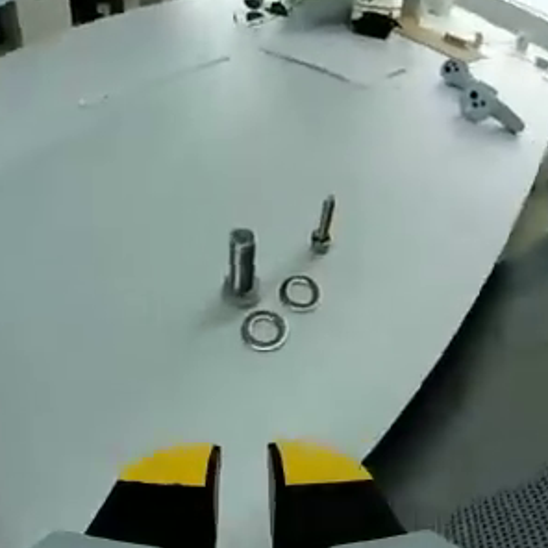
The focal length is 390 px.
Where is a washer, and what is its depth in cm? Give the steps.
Pixel: (256, 319)
Edges: (241, 330), (287, 330)
Apparent size = 287 - 241 = 46 px
Actual size: about 3.7 cm
Distance from the camera = focal length * actual size / apparent size = 390 * 3.7 / 46 = 31.4 cm
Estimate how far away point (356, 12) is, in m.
0.911
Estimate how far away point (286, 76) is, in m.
0.611
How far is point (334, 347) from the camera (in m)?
0.296
